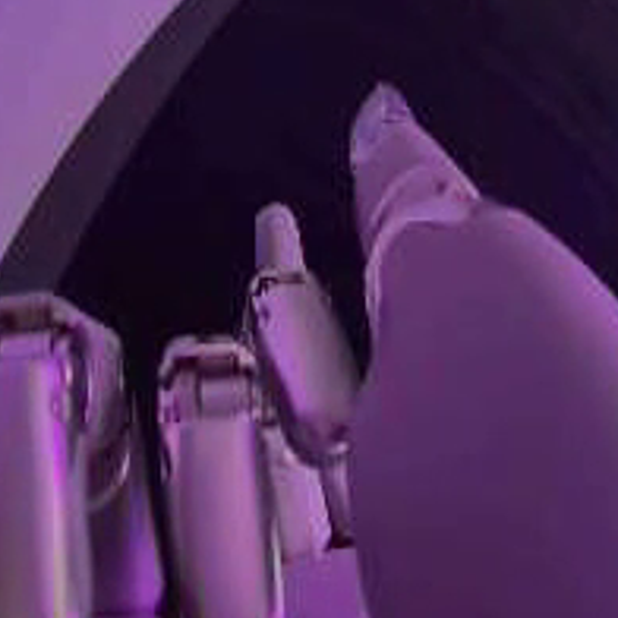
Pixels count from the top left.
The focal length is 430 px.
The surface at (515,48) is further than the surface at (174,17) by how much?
From the viewpoint, the surface at (515,48) is farther than the surface at (174,17) by approximately 21.6 inches.
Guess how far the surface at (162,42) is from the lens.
Seen from the camera, the surface at (162,42) lies at a depth of 12.7 inches.
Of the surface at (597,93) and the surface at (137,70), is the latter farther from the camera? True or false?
False.
